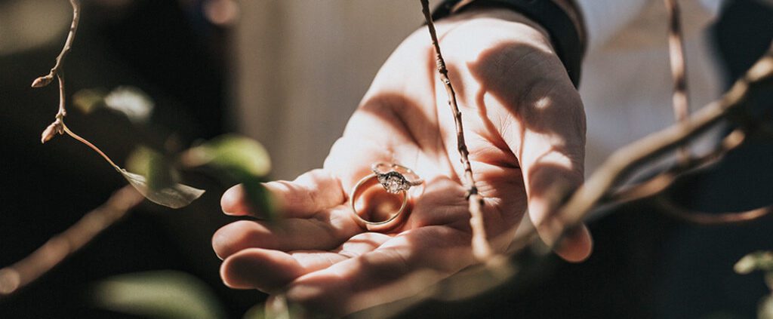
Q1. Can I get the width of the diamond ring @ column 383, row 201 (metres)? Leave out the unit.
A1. 0.018

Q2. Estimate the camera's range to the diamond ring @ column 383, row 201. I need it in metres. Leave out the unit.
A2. 0.298

